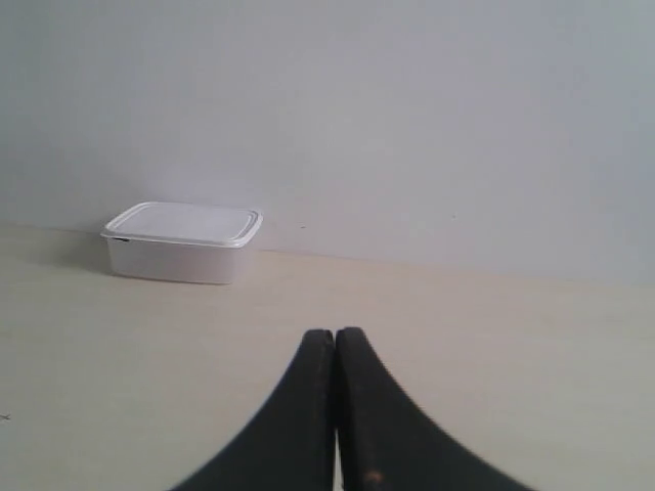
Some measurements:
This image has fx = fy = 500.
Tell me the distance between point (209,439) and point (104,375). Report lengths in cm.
13.1 cm.

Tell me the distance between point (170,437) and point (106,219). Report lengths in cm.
45.9 cm.

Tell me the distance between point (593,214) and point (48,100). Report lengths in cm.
74.8 cm.

